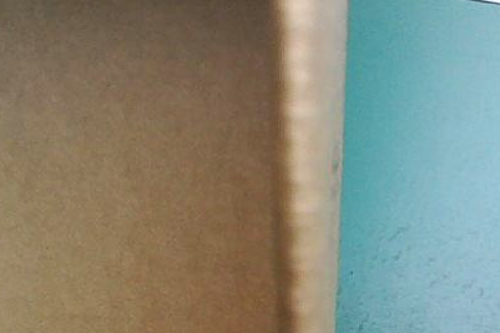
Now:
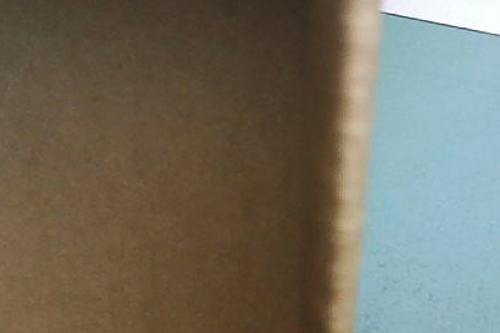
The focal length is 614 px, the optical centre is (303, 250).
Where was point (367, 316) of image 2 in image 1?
[413, 309]
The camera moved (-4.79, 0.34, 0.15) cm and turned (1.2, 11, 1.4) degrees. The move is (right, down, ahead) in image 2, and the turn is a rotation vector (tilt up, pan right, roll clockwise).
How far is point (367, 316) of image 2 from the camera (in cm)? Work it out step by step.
In image 1: (413, 309)
Lens distortion: small
Corrected for the turn = (413, 309) rotated by (-1.2, -11, -1.4) degrees = (296, 320)
Parallax in x = 296 - 367 = -71 px
Pixels from centre = 296 - 303 = -7 px
Depth = (focal length × move right - pixels from centre × move ahead) / parallax = (614 × (-4.79) - (-7) × 0.15) / (-71) = (-2941.06 - (-1.05)) / (-71) = -2940.01 / (-71) = 41.4 cm
